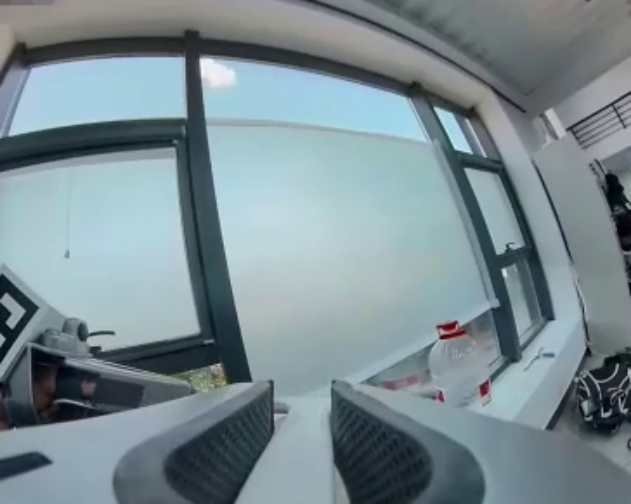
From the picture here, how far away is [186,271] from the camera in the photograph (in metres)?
0.826

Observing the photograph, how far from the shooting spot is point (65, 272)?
25.66 inches

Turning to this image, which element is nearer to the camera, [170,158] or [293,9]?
[170,158]

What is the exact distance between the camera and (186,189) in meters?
0.854

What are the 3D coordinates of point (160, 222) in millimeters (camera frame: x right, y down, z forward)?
(-546, -105, 831)

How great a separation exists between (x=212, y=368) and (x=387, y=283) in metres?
0.855

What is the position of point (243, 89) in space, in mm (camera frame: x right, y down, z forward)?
(-372, -863, 1217)

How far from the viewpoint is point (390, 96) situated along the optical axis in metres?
1.814

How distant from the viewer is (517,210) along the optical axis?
209.9cm

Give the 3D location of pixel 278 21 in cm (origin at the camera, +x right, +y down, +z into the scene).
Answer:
(-19.1, -127.6, 115.6)

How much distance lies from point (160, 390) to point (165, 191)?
2.884 ft

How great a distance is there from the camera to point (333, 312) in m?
1.068

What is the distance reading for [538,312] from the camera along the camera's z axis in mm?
1969

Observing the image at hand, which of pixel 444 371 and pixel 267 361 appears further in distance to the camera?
pixel 444 371

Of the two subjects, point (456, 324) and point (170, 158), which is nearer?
point (170, 158)

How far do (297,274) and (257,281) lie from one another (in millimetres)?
167

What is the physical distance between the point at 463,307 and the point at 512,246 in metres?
0.955

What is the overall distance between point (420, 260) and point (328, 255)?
0.577 meters

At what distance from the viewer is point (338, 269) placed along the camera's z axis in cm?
113.6

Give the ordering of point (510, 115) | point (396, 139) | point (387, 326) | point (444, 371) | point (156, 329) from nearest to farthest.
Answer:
point (156, 329) < point (444, 371) < point (387, 326) < point (396, 139) < point (510, 115)

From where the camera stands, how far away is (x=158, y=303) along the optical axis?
765mm

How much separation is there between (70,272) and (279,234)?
2.575 feet

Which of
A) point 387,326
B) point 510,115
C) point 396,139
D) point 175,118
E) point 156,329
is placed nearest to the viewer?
point 156,329
